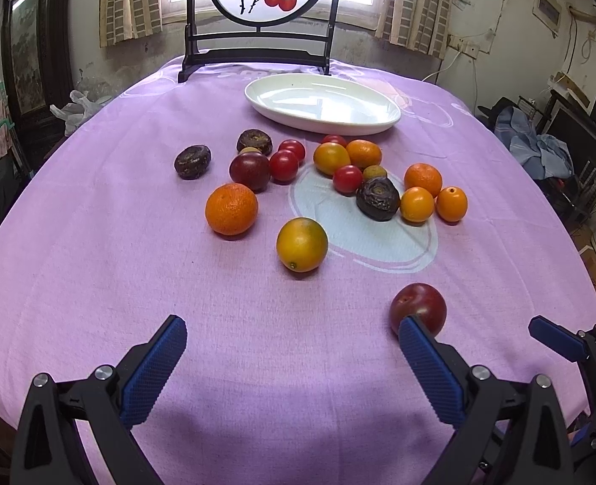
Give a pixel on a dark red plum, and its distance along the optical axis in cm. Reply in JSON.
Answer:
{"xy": [419, 308], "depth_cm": 15.1}

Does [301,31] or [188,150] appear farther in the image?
[301,31]

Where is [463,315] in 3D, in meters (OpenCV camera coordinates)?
(0.141, 0.061, 0.182)

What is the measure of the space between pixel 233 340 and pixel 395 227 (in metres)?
0.178

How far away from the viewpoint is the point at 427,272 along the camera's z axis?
209 mm

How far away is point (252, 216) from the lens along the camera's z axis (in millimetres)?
204

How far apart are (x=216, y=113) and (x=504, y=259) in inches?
17.47

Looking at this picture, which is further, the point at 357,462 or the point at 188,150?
the point at 188,150

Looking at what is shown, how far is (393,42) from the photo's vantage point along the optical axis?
763 mm

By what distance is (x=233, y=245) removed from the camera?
207mm

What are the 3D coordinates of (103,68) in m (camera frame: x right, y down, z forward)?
(-1.067, -0.970, 0.884)

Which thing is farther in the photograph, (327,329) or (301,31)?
(301,31)

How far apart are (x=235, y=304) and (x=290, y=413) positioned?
0.271ft

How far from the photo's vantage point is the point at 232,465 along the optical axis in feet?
0.335

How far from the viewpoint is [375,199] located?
0.772ft

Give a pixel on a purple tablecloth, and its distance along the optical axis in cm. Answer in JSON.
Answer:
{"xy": [85, 263], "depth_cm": 17.3}

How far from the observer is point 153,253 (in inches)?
7.54

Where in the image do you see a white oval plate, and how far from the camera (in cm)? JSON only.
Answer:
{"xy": [322, 103], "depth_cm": 40.8}

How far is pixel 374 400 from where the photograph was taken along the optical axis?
13.7cm

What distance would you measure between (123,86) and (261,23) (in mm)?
1066

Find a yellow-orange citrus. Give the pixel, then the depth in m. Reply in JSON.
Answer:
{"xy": [301, 244], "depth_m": 0.177}
